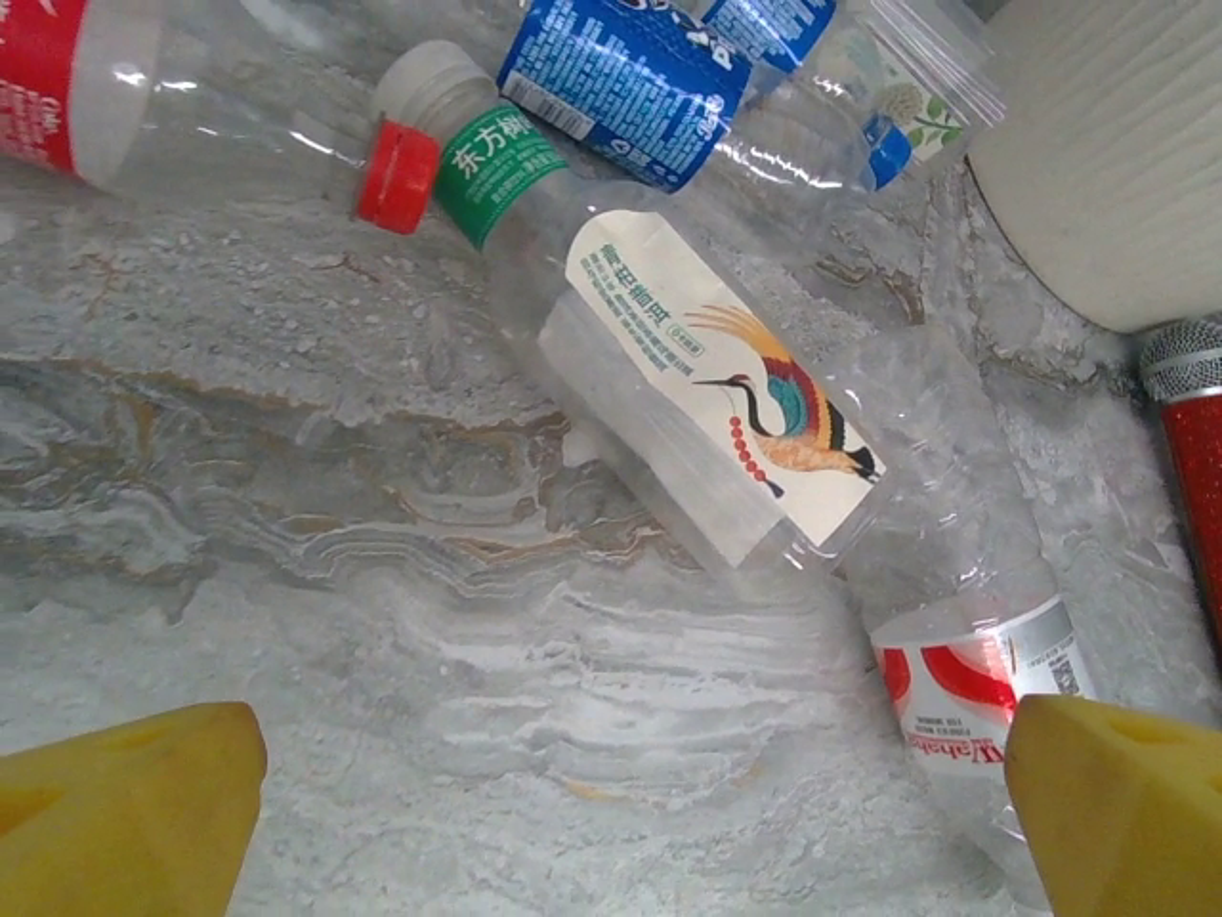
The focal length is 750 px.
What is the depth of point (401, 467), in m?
0.232
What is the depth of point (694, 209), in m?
0.315
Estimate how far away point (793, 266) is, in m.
0.335
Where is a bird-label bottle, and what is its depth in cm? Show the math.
Position in the image: (745, 453)
Endpoints: (395, 67), (837, 550)
Size in the image = √((837 − 395)² + (550 − 67)²) = 655 px
True size ≈ 19.9 cm
Distance from the camera = focal length × true size ÷ size in the image = 750 × 19.9 ÷ 655 = 22.8 cm
